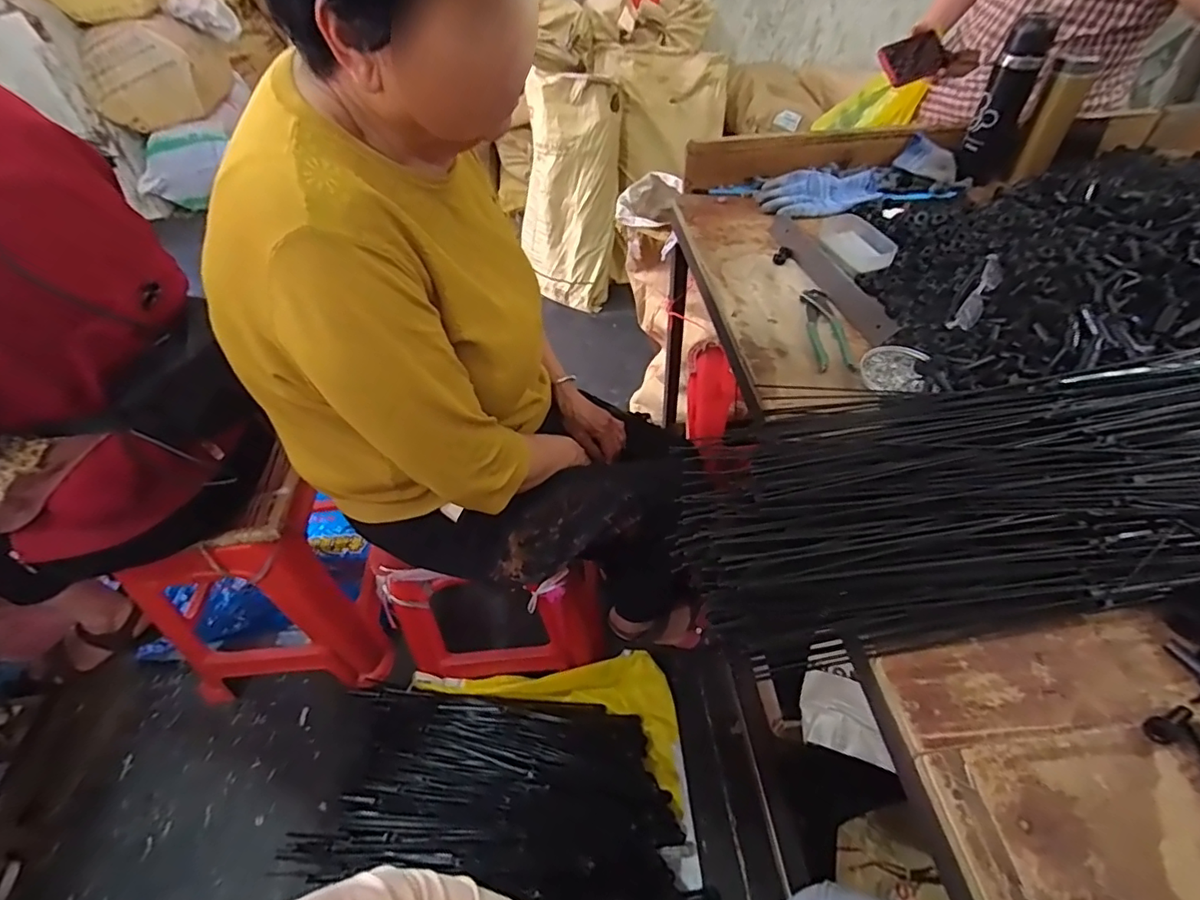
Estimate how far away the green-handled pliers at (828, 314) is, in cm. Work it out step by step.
Edges: (802, 292), (826, 370)
Actual size parallel to the image plane ~ 10.7 cm
Apparent size = sqrt((826 - 802)**2 + (370 - 292)**2) = 82 px
Focal length ~ 570 px
Distance = focal length * actual size / apparent size = 570 * 10.7 / 82 = 74.4 cm
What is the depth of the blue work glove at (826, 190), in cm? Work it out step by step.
Edges: (753, 195), (881, 194)
Actual size parallel to the image plane ~ 21.0 cm
Apparent size = sqrt((881 - 753)**2 + (195 - 194)**2) = 128 px
Distance = focal length * actual size / apparent size = 570 * 21.0 / 128 = 93.5 cm
